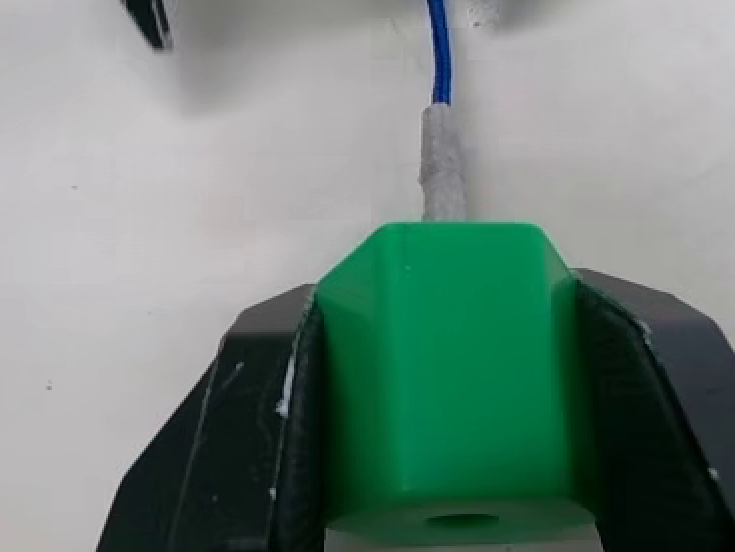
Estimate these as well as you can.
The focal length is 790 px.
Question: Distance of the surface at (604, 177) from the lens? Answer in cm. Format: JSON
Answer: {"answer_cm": 11.7}

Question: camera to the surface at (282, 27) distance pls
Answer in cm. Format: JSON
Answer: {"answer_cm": 13.5}

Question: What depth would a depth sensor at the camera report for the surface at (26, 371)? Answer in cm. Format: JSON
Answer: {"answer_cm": 11.0}

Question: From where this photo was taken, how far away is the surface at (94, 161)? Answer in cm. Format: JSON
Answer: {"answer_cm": 12.5}

